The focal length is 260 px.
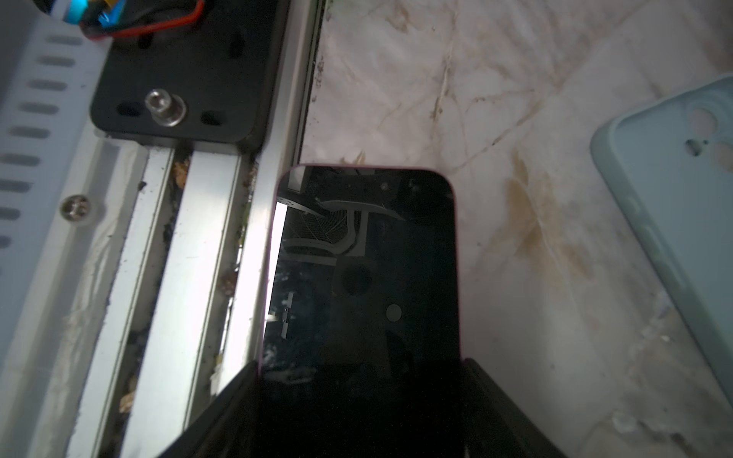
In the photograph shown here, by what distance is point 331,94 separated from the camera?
4.69 inches

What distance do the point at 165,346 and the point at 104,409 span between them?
27 millimetres

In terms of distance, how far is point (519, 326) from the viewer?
0.10 m

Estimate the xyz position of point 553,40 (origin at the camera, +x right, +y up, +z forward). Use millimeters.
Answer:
(95, 87, 128)

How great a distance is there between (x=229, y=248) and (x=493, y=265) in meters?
0.11

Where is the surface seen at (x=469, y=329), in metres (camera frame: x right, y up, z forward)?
(0.042, -0.038, 0.100)

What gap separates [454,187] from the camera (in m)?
0.11

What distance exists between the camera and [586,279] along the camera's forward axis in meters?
0.10

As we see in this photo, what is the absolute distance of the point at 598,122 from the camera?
0.12 metres

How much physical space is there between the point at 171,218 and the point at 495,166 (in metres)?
0.14

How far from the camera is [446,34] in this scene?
0.418 ft

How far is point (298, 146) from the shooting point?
11.4 centimetres

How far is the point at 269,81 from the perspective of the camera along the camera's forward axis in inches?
4.44

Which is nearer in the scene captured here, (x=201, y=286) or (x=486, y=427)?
(x=486, y=427)

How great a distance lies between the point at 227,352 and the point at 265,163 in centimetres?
7.1

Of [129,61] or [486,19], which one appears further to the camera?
[486,19]

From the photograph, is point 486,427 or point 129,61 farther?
point 129,61

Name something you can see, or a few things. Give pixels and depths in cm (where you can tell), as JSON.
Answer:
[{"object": "table", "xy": [515, 278], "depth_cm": 10.5}, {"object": "phone", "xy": [365, 278]}]
